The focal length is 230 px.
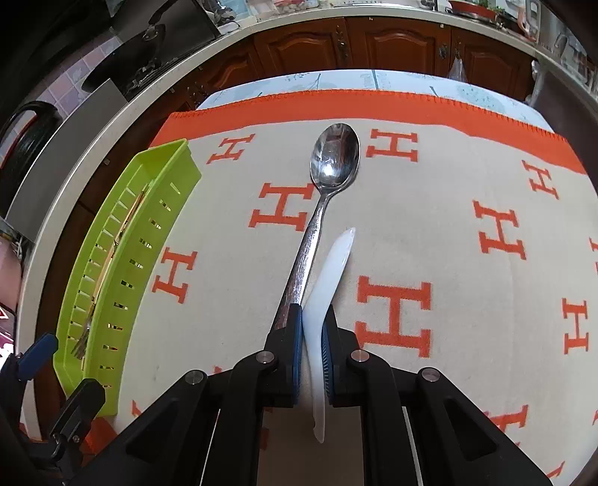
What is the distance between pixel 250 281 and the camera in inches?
6.04

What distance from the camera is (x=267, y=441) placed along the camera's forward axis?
10.4cm

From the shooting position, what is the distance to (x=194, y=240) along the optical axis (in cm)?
18.1

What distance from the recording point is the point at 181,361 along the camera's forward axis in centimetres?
13.8

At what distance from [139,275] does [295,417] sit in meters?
0.174

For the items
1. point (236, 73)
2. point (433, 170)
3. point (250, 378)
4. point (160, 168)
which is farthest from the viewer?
point (236, 73)

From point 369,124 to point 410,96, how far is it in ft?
0.314

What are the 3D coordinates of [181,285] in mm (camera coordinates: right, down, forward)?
(-104, 23, 165)

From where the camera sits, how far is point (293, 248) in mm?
157

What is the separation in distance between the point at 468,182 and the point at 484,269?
7.8 centimetres

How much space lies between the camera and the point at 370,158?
0.178m

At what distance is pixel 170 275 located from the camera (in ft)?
0.563

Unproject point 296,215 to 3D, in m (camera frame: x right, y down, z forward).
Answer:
(-0.010, -0.030, 0.168)

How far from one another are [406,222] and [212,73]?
70.4 cm

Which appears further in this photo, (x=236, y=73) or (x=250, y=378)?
(x=236, y=73)

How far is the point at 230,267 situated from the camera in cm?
16.2

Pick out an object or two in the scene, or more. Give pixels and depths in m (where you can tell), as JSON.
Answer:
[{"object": "metal spoon", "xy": [329, 179], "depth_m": 0.165}, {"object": "white ceramic spoon", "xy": [329, 269]}]

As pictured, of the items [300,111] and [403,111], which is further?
[300,111]
